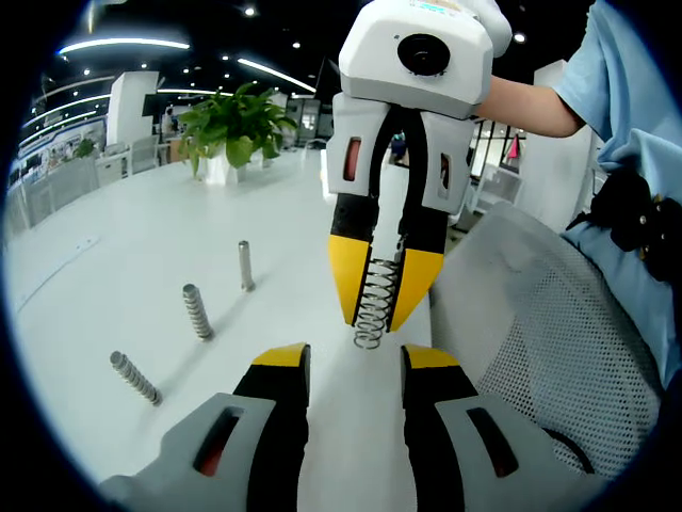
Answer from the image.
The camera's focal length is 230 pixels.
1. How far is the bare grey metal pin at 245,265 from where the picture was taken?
The depth is 8.6 inches.
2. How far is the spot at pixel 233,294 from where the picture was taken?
The depth is 8.8 inches.
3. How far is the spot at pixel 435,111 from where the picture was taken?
The depth is 4.0 inches.
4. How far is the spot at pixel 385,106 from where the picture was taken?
The depth is 4.2 inches.
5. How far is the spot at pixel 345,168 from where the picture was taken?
The depth is 4.5 inches.
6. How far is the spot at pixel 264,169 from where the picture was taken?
The depth is 32.4 inches.
